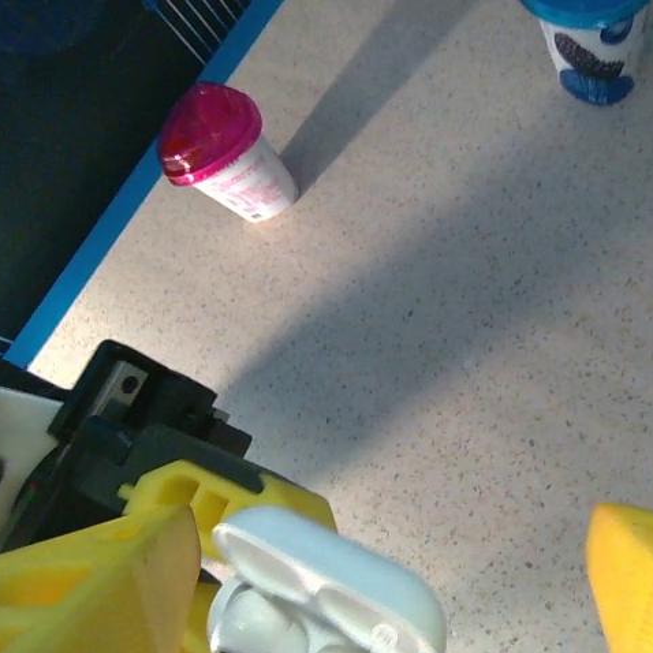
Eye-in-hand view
If objects are stored in an array ordered by image column, with index 0 at the left, which gets index 0: the pink cup at x=224, y=152 or the blue cup at x=593, y=48?
Answer:
The pink cup.
Keeping the pink cup at x=224, y=152 visible while masking the blue cup at x=593, y=48, from which side of the image should a card slide in: right or left?
Answer:
Right.
